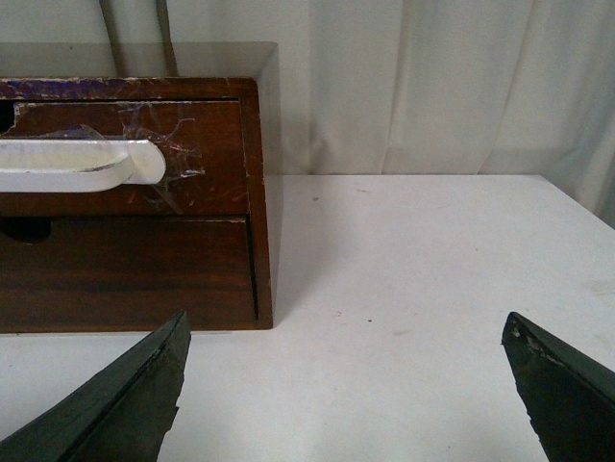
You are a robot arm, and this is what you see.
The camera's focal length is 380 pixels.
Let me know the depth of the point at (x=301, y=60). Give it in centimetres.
53.2
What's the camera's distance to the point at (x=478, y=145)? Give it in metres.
0.606
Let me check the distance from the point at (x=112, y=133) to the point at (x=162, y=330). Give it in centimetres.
19.9
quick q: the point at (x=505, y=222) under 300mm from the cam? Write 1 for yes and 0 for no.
0
